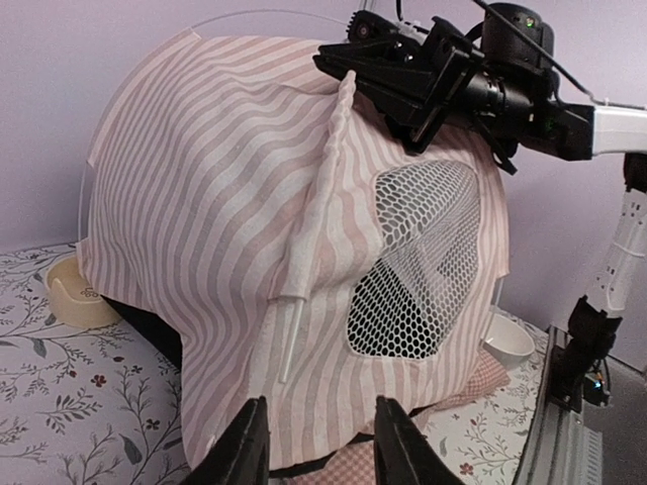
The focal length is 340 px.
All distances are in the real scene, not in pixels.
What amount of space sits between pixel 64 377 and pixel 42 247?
1.029ft

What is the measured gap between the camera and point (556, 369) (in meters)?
0.469

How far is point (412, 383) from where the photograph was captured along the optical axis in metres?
0.235

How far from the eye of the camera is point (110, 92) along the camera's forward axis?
1.576ft

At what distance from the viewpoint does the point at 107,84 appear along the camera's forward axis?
47.0cm

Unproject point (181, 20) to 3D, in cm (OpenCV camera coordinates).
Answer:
(-25.8, -40.2, 51.5)

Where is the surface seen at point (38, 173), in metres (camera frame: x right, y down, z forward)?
(-0.467, -0.107, 0.433)

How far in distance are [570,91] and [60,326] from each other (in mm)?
981

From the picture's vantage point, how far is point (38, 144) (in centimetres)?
41.5

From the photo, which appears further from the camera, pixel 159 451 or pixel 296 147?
pixel 159 451

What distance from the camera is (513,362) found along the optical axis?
16.38 inches

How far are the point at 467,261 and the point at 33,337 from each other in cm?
47.4

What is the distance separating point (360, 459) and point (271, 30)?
2.586 feet

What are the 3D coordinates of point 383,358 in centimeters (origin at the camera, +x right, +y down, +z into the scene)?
(4.1, 7.9, 21.5)

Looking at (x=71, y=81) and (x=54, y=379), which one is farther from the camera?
(x=71, y=81)

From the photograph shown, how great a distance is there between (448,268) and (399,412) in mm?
205

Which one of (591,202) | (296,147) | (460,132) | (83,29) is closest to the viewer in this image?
(296,147)

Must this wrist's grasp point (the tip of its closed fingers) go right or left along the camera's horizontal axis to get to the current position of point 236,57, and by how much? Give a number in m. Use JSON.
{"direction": "left", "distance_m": 0.071}

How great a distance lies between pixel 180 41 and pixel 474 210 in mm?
321

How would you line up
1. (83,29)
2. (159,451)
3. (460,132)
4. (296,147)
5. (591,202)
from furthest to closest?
(591,202)
(83,29)
(460,132)
(159,451)
(296,147)

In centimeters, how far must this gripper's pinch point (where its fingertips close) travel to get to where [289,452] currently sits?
9.3

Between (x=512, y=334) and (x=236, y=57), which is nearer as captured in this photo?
(x=236, y=57)

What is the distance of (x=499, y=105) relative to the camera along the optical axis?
0.790 ft

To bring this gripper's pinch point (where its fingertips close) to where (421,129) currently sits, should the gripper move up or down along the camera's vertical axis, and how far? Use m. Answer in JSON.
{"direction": "up", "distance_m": 0.134}

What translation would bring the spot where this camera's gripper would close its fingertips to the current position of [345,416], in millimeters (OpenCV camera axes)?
(15, 57, 97)

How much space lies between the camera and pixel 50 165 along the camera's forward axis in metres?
0.444

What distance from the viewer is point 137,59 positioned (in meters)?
0.490
